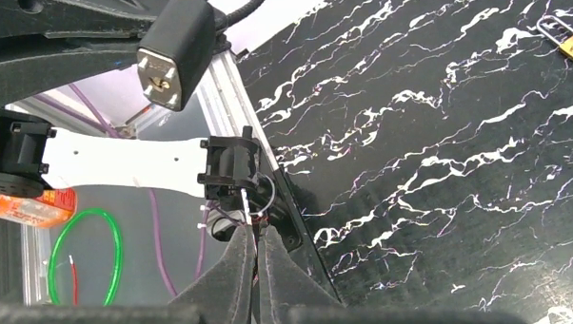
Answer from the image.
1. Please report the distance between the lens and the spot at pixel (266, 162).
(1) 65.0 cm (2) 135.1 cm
1
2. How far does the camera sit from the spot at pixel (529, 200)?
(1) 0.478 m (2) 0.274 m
1
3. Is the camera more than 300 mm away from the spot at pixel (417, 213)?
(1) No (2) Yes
2
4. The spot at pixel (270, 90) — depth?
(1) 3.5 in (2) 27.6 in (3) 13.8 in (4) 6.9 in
2
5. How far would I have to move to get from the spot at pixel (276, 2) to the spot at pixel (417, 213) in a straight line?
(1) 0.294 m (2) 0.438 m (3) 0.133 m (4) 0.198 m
2
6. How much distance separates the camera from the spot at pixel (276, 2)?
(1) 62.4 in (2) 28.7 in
2
